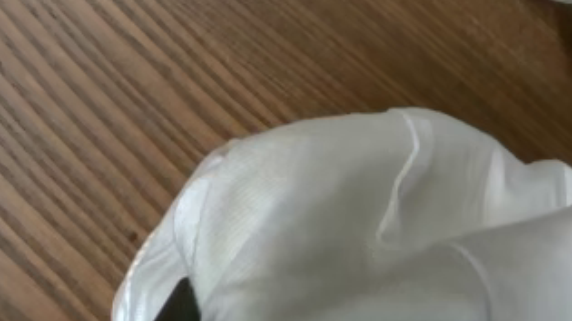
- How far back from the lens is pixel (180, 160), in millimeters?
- 207 mm
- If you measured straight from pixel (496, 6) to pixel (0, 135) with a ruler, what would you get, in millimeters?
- 182 mm
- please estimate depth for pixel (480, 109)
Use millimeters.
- 217 mm
